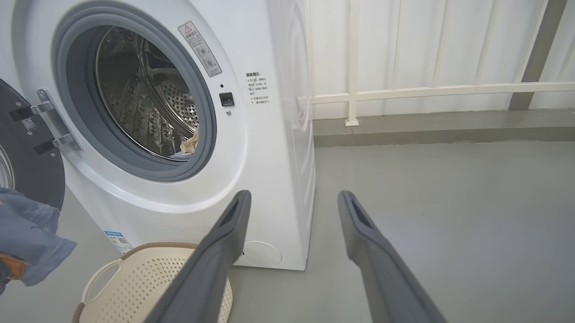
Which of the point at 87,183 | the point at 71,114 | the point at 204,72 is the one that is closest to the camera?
the point at 204,72

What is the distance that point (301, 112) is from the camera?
0.50 meters

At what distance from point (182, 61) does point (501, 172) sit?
3.509ft

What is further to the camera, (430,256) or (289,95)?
(430,256)

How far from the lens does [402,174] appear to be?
85.9 centimetres

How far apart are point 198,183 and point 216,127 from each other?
5.80 inches

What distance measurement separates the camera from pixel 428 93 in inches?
39.74

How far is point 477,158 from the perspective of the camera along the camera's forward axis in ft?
2.88

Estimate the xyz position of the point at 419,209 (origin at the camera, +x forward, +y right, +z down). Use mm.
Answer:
(692, 420, 151)

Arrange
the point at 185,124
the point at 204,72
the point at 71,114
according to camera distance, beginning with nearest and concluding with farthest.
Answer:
the point at 204,72, the point at 71,114, the point at 185,124

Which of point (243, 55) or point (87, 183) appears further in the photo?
point (87, 183)

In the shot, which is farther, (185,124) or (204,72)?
(185,124)

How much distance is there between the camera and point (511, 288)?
450 millimetres

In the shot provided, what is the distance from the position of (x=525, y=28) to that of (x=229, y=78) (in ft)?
4.19

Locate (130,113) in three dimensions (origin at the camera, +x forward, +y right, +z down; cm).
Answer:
(56.6, -41.4, -12.8)

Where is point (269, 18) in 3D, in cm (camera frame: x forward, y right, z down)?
(28.0, -2.3, -18.7)

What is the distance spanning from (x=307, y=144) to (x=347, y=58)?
0.62m

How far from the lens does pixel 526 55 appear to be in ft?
2.89

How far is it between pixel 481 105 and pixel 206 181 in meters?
1.38

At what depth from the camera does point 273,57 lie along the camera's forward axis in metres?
0.30

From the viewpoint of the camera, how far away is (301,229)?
490 mm

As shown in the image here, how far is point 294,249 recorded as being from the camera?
506mm

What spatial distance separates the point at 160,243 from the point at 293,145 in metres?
0.42
